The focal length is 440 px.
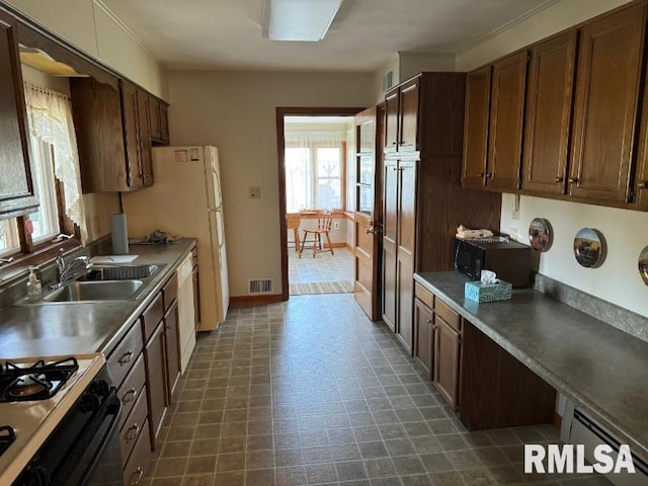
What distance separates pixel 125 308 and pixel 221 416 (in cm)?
112

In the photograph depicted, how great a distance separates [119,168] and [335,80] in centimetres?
259

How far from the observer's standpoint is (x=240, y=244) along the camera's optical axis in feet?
16.3

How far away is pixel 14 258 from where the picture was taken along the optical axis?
7.72 ft

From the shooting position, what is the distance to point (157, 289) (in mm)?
2561

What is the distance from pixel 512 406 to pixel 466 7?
2486mm

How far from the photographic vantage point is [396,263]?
12.3 feet

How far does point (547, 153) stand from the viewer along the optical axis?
2.17m

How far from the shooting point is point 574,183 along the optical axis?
78.0 inches

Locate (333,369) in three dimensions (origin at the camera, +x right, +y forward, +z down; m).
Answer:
(0.08, 3.46, 0.99)

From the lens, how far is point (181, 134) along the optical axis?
15.4ft

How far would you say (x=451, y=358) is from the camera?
2711 millimetres

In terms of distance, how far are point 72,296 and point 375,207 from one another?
8.64 feet

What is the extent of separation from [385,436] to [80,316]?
5.86ft

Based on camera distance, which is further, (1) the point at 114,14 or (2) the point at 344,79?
(2) the point at 344,79

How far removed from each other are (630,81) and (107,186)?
3115mm

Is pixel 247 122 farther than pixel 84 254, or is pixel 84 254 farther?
pixel 247 122

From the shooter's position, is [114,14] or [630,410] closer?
[630,410]

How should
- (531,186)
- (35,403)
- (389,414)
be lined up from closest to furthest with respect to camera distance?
1. (35,403)
2. (531,186)
3. (389,414)

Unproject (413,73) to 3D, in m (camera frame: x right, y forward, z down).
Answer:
(0.80, 3.94, -1.52)

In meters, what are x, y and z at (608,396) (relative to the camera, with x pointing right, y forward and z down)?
(0.99, 1.53, 0.54)

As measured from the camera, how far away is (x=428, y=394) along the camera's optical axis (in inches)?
120

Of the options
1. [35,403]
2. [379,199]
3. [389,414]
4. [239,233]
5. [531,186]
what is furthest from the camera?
[239,233]
